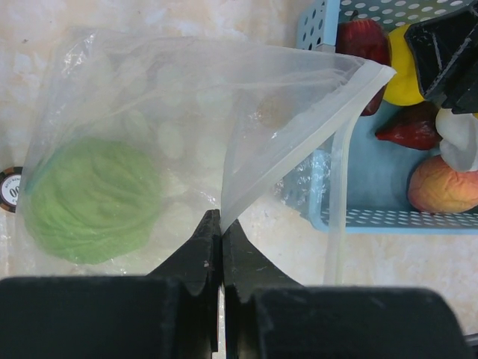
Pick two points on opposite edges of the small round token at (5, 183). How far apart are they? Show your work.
Real span ≈ 3.4 cm
Edge pixels: (2, 208), (8, 168)
Apparent span = √((8 - 2)² + (208 - 168)²) = 40 px
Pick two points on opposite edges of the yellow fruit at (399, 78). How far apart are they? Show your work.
Real span ≈ 6.9 cm
Edge pixels: (390, 33), (405, 105)
Apparent span = √((405 - 390)² + (105 - 33)²) = 74 px
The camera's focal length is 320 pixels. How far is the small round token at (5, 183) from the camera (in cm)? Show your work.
Depth = focal length · real span / apparent span = 320 · 3.4 / 40 = 27.2 cm
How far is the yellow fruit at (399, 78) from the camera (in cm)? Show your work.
Depth = focal length · real span / apparent span = 320 · 6.9 / 74 = 29.8 cm
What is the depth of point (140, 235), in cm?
30.8
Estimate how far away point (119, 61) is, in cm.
29.3
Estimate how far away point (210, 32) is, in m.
0.30
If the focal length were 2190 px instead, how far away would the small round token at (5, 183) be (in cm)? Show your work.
Depth = focal length · real span / apparent span = 2190 · 3.4 / 40 = 186.2 cm
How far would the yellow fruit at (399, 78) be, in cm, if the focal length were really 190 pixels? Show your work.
Depth = focal length · real span / apparent span = 190 · 6.9 / 74 = 17.7 cm
